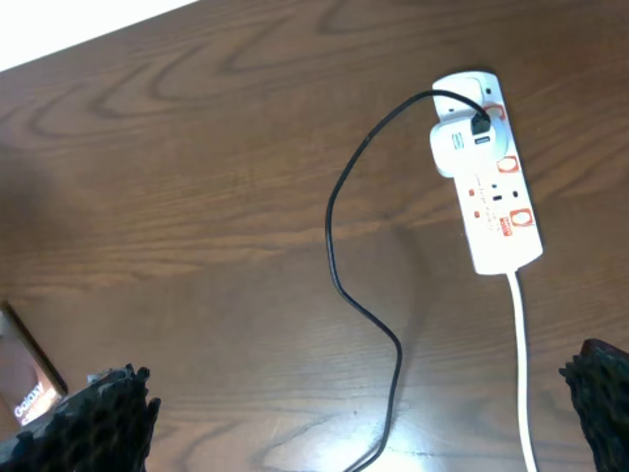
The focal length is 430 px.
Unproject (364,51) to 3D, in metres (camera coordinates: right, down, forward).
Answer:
(0.059, -0.214, 0.488)

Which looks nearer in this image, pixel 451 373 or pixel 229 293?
pixel 451 373

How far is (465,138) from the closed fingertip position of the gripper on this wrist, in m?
0.342

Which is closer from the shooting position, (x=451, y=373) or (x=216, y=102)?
(x=451, y=373)

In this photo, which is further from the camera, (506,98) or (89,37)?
(89,37)

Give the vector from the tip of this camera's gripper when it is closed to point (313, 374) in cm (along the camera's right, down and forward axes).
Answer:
(-0.6, 11.6, 37.0)

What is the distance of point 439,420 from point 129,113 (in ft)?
1.755

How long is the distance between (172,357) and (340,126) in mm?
337

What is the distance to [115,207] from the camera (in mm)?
570

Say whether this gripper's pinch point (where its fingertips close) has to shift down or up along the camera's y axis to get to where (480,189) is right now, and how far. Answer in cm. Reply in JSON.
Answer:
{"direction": "up", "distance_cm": 8.0}

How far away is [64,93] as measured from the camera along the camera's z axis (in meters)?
0.619

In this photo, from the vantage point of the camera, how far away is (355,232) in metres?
0.467

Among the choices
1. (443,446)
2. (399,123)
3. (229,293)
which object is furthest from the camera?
(229,293)

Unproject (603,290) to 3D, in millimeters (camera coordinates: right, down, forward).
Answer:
(277, 52, 386)

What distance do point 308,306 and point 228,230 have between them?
0.134 m

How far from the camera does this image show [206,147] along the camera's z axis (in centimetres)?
53.9

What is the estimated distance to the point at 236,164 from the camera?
0.523 meters

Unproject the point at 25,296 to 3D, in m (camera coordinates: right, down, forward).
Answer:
(-0.389, 0.082, 0.599)

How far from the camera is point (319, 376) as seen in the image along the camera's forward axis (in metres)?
0.462

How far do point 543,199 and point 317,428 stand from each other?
13.18 inches

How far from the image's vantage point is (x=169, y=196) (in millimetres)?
547

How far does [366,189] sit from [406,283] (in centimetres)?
11.2

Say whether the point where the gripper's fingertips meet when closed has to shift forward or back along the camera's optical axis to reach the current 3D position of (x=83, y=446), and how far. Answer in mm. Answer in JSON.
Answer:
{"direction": "back", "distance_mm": 18}

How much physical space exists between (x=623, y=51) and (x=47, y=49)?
73.0 centimetres

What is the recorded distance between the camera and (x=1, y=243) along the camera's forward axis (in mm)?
623

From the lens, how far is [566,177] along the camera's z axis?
407 millimetres

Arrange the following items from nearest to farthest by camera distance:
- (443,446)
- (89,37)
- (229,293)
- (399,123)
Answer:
1. (443,446)
2. (399,123)
3. (229,293)
4. (89,37)
